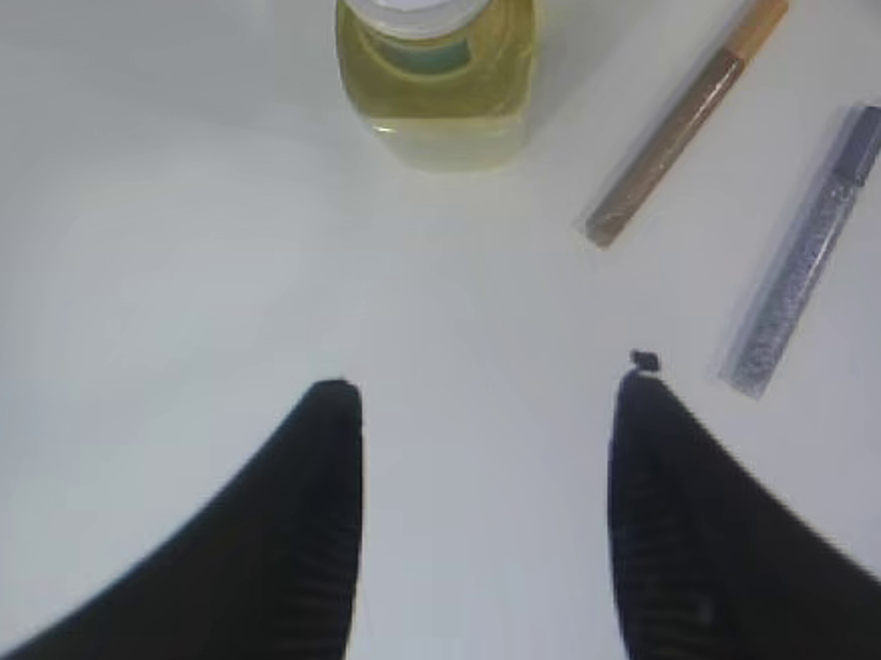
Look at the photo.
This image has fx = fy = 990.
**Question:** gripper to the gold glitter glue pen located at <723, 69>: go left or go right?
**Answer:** right

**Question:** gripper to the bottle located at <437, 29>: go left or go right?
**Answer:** left

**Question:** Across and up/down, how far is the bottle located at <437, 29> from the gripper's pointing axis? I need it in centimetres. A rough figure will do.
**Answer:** left by 1 cm, then up by 2 cm

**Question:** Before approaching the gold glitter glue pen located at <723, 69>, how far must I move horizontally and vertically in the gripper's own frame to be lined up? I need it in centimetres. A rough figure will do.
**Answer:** right by 10 cm, then down by 3 cm

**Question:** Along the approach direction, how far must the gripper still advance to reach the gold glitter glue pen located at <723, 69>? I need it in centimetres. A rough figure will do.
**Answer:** 31 cm

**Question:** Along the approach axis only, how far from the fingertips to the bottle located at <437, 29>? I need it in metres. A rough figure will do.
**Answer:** 0.13 m

